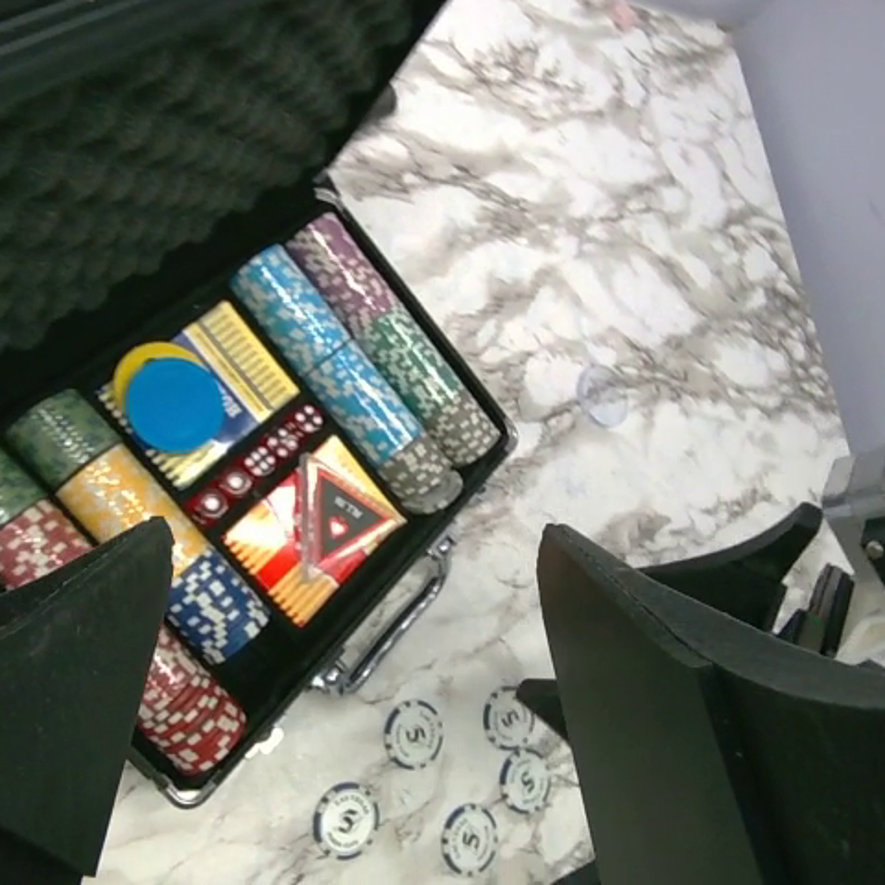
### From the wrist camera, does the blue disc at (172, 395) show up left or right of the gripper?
left

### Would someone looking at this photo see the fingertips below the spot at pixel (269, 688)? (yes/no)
no

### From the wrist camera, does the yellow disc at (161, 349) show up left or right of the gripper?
left

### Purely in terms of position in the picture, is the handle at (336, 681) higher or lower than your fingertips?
lower

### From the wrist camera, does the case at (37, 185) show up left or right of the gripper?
left

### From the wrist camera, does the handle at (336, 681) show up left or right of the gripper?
left

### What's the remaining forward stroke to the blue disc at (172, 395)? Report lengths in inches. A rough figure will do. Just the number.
7

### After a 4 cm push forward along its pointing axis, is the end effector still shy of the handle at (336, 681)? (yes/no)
yes

